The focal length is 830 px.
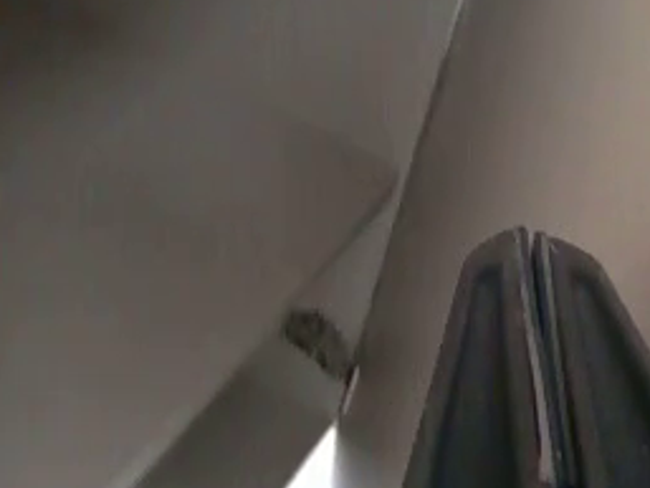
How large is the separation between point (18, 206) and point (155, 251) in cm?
6.3

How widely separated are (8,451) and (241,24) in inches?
10.72

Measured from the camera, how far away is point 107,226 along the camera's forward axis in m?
0.407

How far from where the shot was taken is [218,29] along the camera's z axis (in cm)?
49.6

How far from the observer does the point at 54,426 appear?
1.071ft

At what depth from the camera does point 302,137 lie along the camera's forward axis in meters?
0.491

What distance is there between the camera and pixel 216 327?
1.236 ft

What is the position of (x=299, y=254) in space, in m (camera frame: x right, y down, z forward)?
(-0.011, 0.006, 0.421)

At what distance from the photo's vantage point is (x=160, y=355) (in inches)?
14.16

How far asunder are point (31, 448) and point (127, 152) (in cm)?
17.7

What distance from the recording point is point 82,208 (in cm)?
41.2

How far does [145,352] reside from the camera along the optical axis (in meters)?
0.359

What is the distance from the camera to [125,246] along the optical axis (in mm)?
400

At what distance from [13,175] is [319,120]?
0.167 meters

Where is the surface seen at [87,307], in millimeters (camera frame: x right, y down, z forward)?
(-99, 28, 371)

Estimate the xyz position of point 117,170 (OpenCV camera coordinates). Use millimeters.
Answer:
(-100, -35, 437)
